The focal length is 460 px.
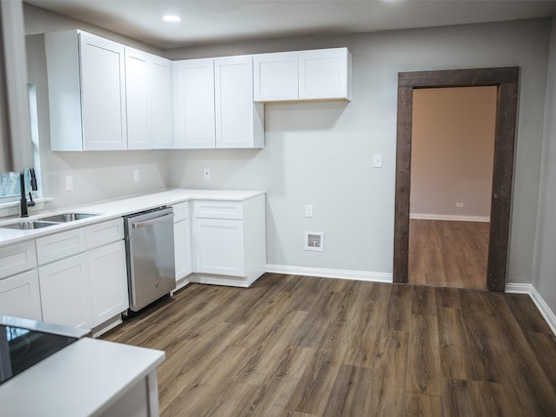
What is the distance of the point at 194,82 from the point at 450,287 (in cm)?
314

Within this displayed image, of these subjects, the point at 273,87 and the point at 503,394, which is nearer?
the point at 503,394

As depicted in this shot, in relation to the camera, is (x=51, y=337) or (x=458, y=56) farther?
(x=458, y=56)

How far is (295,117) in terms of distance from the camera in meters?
4.56

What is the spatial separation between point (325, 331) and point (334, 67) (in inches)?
89.8

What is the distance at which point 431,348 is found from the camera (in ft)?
10.1

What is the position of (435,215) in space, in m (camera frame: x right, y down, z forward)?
(2.71, 0.12, 7.90)

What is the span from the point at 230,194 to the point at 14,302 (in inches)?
89.9

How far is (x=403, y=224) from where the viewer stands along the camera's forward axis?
4.32m

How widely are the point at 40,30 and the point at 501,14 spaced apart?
141 inches

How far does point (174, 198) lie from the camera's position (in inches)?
163

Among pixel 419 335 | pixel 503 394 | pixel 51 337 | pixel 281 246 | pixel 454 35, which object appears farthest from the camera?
pixel 281 246

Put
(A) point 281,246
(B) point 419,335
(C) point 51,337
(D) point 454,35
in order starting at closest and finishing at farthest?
1. (C) point 51,337
2. (B) point 419,335
3. (D) point 454,35
4. (A) point 281,246

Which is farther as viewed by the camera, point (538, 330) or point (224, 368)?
point (538, 330)

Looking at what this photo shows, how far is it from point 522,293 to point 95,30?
441 centimetres

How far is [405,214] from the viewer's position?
430 centimetres

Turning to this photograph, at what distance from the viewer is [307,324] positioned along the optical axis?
3476mm

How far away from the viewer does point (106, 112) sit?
3606mm

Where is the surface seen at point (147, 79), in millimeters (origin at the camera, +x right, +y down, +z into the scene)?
(-1181, -1163, 4115)

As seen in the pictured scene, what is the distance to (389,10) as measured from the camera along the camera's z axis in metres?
3.54

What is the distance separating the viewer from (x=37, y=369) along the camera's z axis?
97 centimetres

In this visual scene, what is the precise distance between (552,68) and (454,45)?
803mm

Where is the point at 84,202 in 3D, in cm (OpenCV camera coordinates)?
(-164, -5, 386)
